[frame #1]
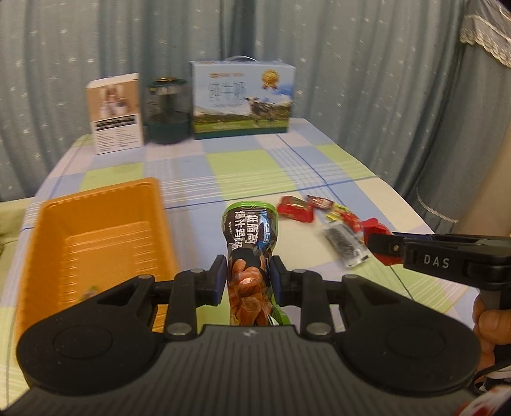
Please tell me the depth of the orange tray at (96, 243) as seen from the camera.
The distance from the camera to the orange tray at (96, 243) is 32.1 cm.

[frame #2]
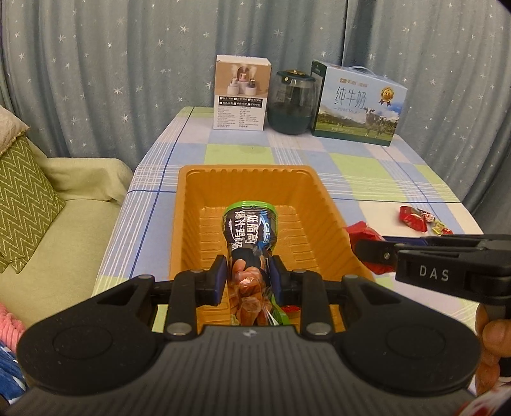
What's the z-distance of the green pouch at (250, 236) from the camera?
The distance from the camera to the green pouch at (250, 236) is 17.1 cm.

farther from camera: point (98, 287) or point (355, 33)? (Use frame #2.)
Of point (98, 287) and point (355, 33), the one with the larger depth is point (355, 33).

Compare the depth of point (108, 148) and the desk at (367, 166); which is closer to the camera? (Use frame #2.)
Between point (108, 148) and the desk at (367, 166), the one that comes first in depth is the desk at (367, 166).

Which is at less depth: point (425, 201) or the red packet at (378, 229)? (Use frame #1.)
Out of point (425, 201) and the red packet at (378, 229), closest to the camera is the red packet at (378, 229).

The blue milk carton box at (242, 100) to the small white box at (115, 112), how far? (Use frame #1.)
The distance of the blue milk carton box at (242, 100) from the small white box at (115, 112) is about 33.4 cm.

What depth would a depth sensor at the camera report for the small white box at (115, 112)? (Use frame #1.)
In camera coordinates, the small white box at (115, 112) has a depth of 49.6 cm.

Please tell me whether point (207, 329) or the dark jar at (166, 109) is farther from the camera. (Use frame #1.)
Of point (207, 329) and the dark jar at (166, 109), the one with the larger depth is the dark jar at (166, 109).

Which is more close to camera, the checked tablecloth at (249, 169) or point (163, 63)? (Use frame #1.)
Of the checked tablecloth at (249, 169) and point (163, 63), the camera is closer to the checked tablecloth at (249, 169).

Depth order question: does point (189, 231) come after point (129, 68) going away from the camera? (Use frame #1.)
nope

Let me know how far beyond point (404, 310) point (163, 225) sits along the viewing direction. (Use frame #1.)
Point (163, 225) is more remote from the camera than point (404, 310) by 22.2 cm.

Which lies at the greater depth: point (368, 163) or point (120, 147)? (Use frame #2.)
Of point (368, 163) and point (120, 147), the one with the larger depth is point (120, 147).

